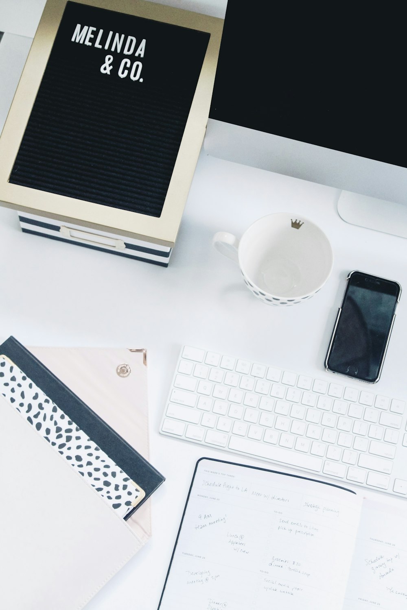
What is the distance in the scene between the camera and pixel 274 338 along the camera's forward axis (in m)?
0.67

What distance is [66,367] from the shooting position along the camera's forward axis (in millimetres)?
636

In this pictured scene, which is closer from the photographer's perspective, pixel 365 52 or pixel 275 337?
pixel 365 52

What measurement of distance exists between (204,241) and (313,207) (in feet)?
0.52

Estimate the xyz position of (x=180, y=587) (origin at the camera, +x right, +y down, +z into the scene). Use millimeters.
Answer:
(-25, 303, 574)

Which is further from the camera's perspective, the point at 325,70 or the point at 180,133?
the point at 180,133

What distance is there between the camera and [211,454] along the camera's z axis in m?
0.62

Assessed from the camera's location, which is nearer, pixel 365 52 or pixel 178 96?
pixel 365 52

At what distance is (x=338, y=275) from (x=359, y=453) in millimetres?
223

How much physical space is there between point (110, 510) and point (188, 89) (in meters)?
0.49

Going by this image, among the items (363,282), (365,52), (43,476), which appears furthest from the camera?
(363,282)

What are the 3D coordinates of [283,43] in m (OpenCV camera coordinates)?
(0.07, -0.24, 0.48)

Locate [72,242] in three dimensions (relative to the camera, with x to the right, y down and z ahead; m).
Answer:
(-0.17, -0.08, 0.68)

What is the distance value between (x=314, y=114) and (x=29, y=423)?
1.46 ft

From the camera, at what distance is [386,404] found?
0.64 meters

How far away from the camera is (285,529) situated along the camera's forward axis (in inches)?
23.2

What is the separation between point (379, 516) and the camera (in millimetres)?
604

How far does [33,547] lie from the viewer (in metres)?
0.56

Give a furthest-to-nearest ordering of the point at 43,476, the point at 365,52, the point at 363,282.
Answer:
the point at 363,282, the point at 43,476, the point at 365,52

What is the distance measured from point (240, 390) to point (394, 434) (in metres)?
0.19

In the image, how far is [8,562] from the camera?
0.55 metres

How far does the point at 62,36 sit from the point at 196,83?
17cm

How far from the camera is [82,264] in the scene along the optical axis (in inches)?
26.9
